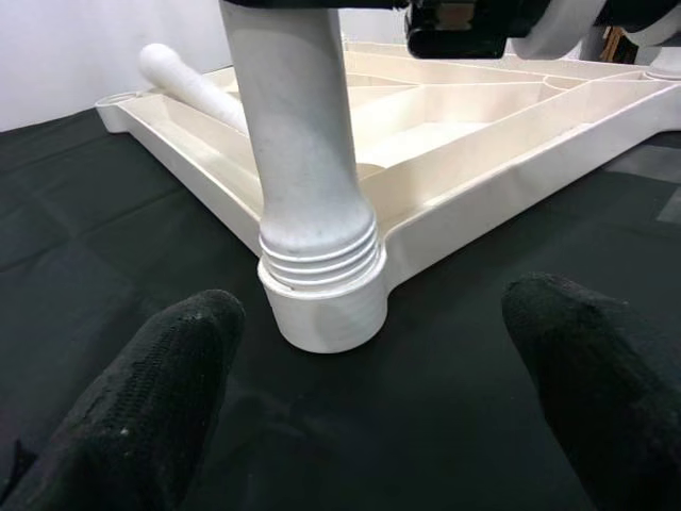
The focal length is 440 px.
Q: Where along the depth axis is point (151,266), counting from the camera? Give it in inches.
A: roughly 10.7 in
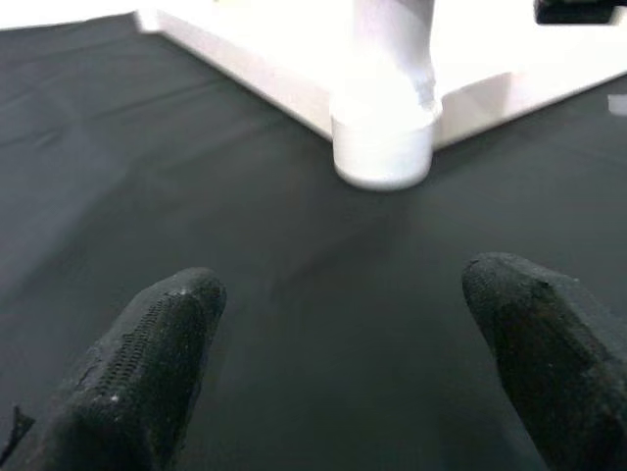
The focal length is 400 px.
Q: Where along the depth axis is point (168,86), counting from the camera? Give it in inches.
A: roughly 13.7 in
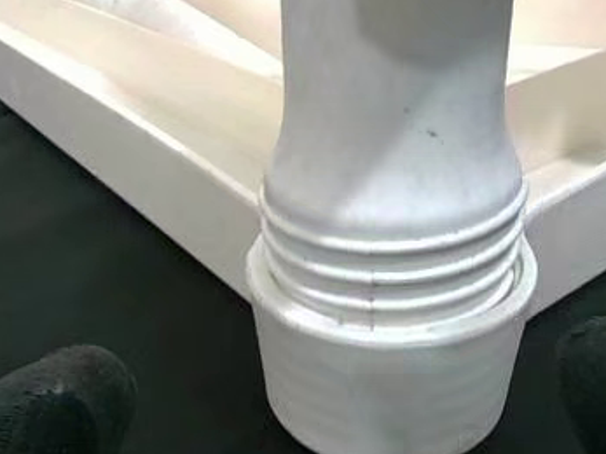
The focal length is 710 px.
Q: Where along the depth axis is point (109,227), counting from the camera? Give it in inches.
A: roughly 9.6 in
